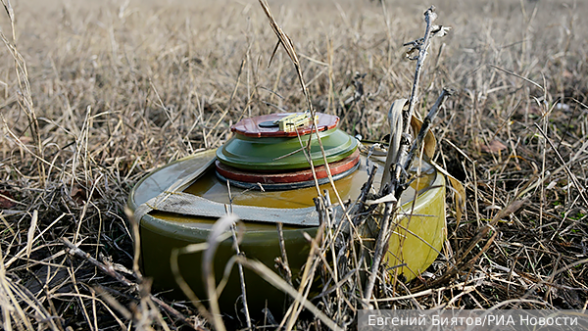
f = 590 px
From this vantage point, how far off is the yellow label on cap near <294, 121>?
[A] 1405 mm
[B] 639 mm
-> [B] 639 mm
Find the depth of the red rim on mine near <288, 175>.
[A] 373 mm
[B] 624 mm
-> [B] 624 mm
Guess how far the thin stick near <402, 156> is from the lens.
[A] 965 mm
[B] 518 mm
[C] 1798 mm
-> [B] 518 mm
Determine whether the green painted metal near <264, 238> is located at a distance greater than 900 mm from the camera.
[A] No
[B] Yes
-> [A] No
What is the true 3D distance from the red rim on mine near <288, 175> to the green painted metal near <264, 238>?
[A] 102 mm
[B] 50 mm
-> [A] 102 mm
Out of the surface at <410, 211> and the surface at <491, 258>, which one is the farther away?
[A] the surface at <491, 258>
[B] the surface at <410, 211>
-> [A] the surface at <491, 258>
